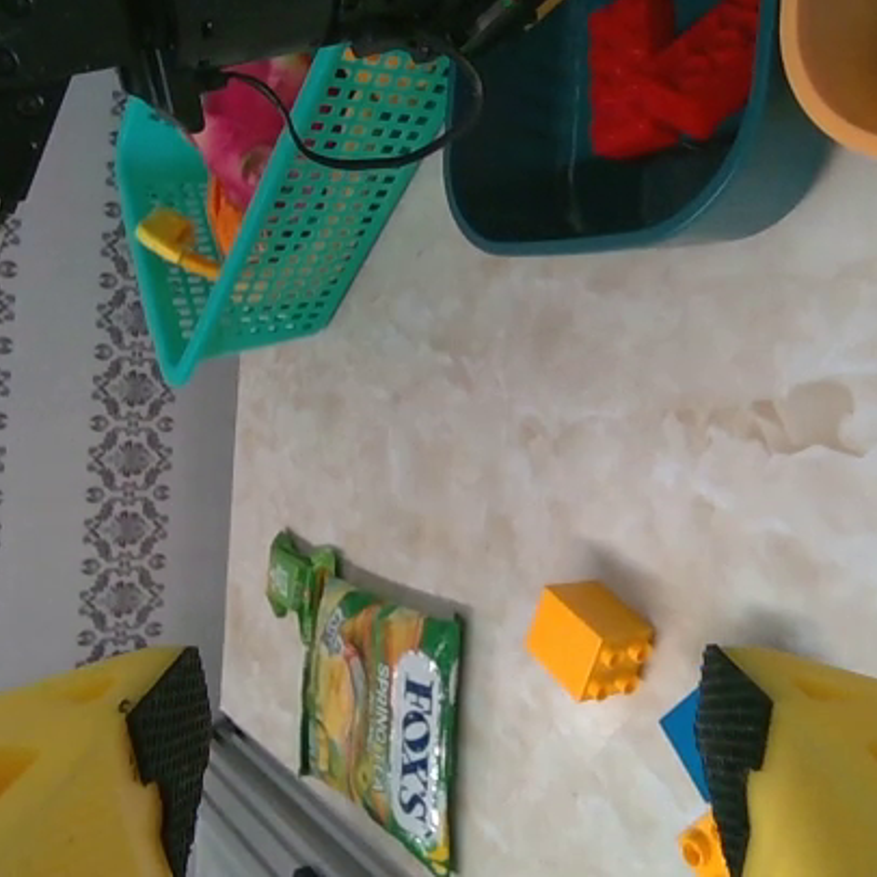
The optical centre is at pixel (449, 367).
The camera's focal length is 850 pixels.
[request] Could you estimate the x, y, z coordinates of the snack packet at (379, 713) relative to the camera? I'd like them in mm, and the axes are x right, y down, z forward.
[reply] -40, 194, 474
